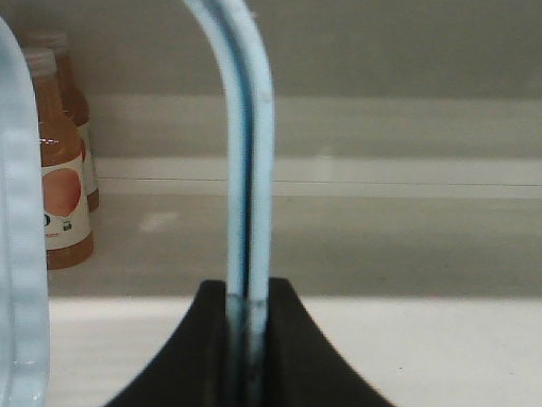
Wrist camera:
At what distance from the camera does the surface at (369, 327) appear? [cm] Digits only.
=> 44.7
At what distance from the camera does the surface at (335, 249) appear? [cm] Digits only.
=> 54.8
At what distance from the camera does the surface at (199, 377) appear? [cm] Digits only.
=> 7.7
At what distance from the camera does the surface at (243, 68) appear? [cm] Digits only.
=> 9.6
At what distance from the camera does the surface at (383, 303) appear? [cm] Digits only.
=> 47.4
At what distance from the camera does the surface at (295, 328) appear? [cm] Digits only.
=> 9.3
